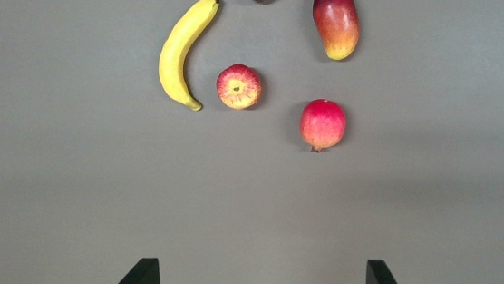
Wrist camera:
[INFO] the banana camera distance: 59.0 cm
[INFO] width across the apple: 7.2 cm
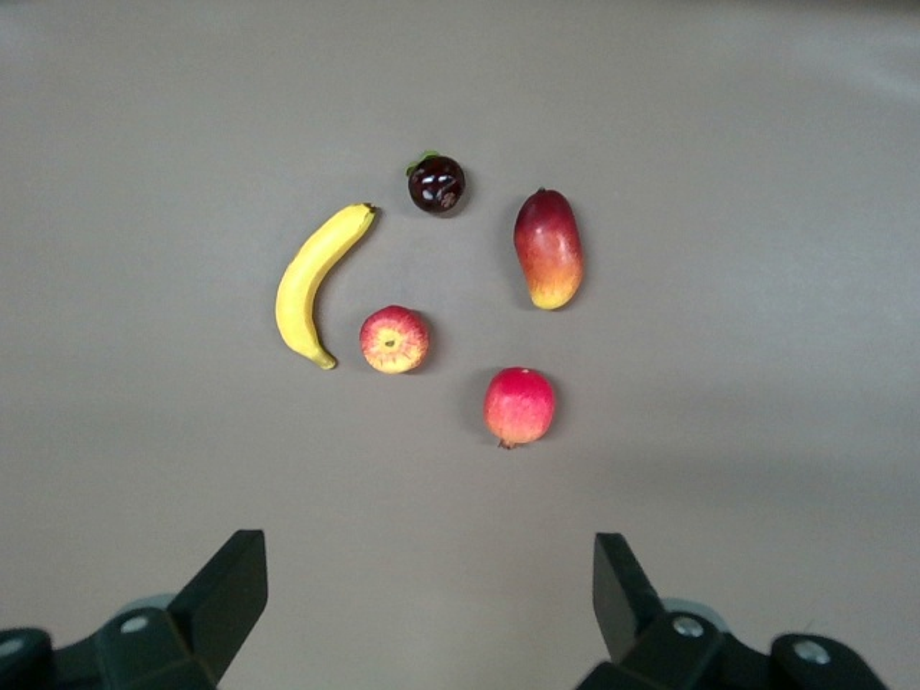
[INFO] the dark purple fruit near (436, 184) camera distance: 58.0 cm
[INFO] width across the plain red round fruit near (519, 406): 7.4 cm
